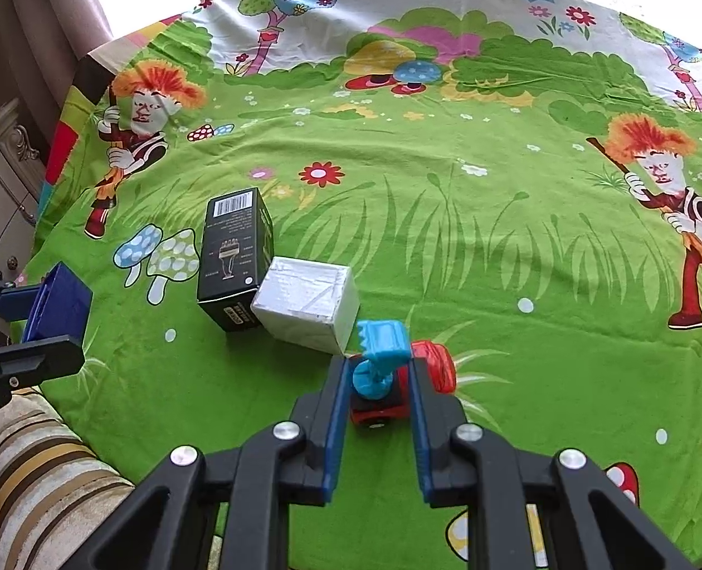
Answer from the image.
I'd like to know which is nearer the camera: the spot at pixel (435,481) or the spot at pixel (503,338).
the spot at pixel (435,481)
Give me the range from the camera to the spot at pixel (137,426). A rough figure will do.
roughly 18 cm
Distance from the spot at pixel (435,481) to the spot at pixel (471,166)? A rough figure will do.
roughly 25 cm
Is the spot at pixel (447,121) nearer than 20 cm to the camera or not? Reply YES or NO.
NO
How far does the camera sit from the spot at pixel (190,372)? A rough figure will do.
roughly 20 cm
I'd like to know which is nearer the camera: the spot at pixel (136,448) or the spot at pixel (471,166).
the spot at pixel (136,448)
